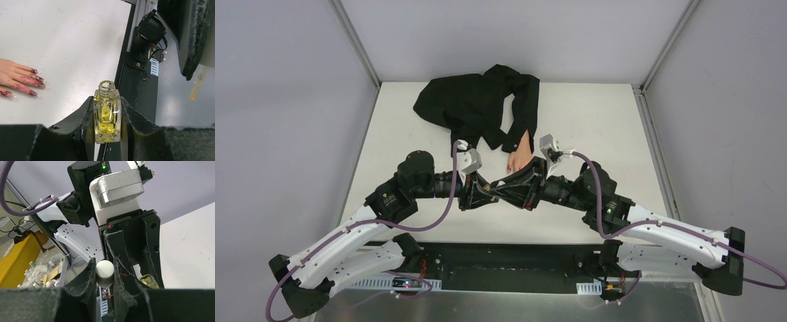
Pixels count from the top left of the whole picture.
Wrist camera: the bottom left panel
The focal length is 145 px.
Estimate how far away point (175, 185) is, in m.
0.68
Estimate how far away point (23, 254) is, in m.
2.47
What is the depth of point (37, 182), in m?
0.61
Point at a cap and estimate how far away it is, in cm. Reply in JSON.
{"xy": [104, 269], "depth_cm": 11.6}
